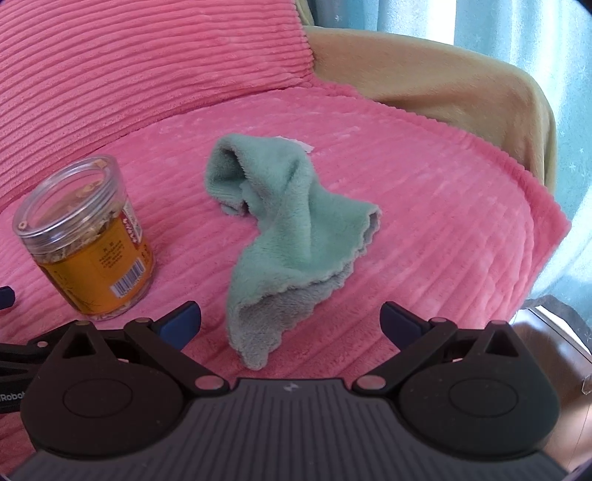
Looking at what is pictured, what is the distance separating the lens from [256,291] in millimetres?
144

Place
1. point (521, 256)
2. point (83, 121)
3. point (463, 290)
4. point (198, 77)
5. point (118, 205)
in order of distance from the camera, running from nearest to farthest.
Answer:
point (118, 205)
point (463, 290)
point (521, 256)
point (83, 121)
point (198, 77)

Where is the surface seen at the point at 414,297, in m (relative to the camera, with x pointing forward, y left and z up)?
(0.182, -0.089, -0.042)

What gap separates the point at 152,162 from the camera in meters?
0.331

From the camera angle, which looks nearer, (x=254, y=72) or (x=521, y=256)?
(x=521, y=256)

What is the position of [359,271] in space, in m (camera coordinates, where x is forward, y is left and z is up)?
(0.198, -0.051, -0.024)

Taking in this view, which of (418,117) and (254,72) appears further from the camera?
(254,72)

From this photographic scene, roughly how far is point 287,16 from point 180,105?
334mm

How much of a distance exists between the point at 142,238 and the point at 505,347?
0.214 meters

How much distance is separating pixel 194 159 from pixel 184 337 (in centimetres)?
27.1

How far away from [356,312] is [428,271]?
7.1 centimetres

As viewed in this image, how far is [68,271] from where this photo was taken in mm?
130

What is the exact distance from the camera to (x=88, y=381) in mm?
46

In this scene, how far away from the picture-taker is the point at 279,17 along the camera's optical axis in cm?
48.5

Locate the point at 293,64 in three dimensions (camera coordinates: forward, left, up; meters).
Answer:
(0.560, -0.009, 0.408)

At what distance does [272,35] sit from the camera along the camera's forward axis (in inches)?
19.68

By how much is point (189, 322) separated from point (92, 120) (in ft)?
1.458

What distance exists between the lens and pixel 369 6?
517mm

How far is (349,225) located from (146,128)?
0.422 meters

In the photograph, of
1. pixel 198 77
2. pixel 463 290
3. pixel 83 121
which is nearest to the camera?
pixel 463 290

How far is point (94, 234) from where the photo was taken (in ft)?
0.442

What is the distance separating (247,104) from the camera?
0.485 meters

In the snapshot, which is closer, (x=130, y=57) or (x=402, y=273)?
(x=402, y=273)
